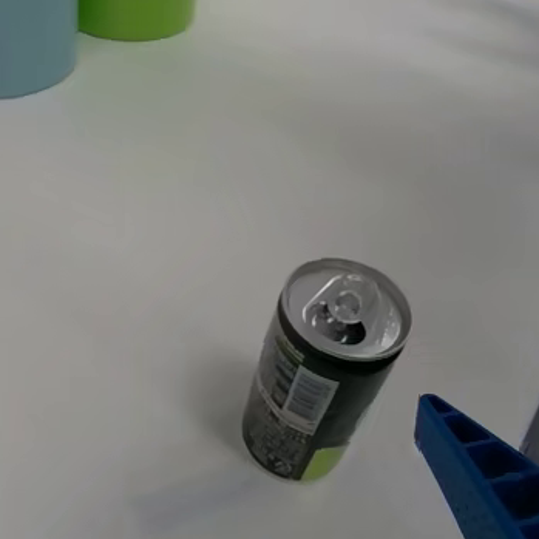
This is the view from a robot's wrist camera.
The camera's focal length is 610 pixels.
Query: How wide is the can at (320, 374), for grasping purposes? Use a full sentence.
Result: Edge to edge, the can at (320, 374) spans 51 millimeters.
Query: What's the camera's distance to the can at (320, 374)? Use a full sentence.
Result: From the viewpoint of this photo, the can at (320, 374) is 234 millimeters away.
